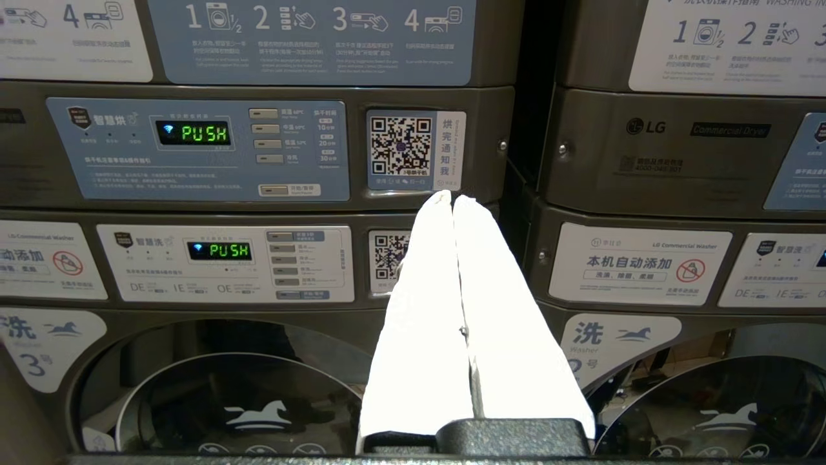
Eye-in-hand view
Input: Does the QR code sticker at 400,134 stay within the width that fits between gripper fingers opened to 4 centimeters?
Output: Nope
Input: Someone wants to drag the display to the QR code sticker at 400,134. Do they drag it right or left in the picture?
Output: Right
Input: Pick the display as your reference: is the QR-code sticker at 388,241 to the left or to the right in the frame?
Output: Right
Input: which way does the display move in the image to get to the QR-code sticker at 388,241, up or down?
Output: Down
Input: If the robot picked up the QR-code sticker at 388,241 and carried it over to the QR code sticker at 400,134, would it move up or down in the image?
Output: Up
